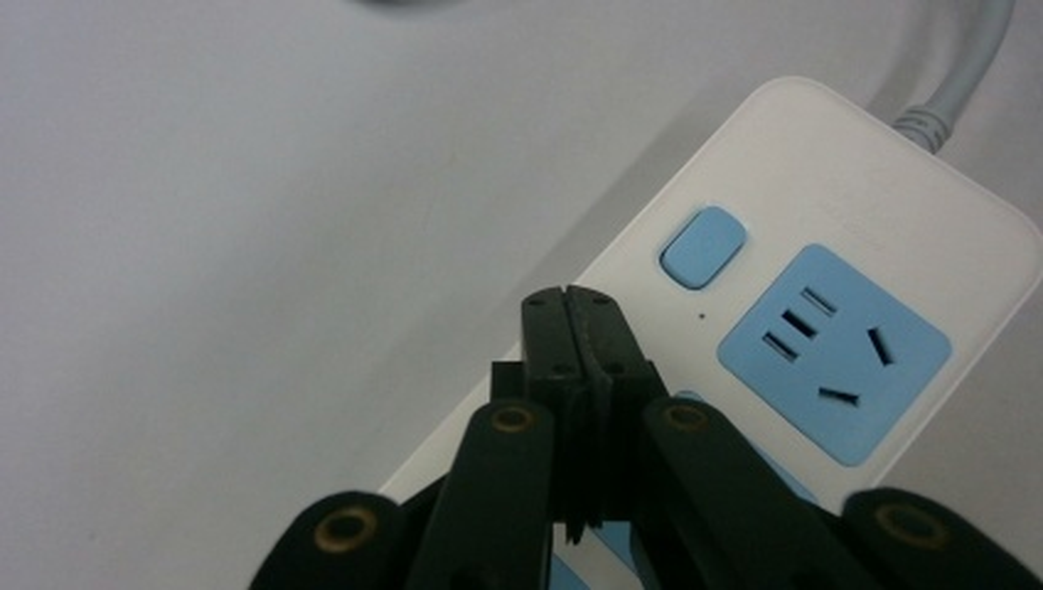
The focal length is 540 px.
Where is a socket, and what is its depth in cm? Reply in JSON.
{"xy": [837, 352], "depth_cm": 10.8}
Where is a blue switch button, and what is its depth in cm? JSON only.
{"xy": [702, 247], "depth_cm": 11.6}
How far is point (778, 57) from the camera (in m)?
0.158
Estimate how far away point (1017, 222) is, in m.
0.111
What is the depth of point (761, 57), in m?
0.159
